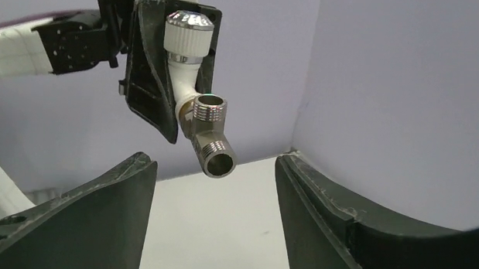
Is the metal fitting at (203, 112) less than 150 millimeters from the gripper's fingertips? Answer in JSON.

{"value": true}

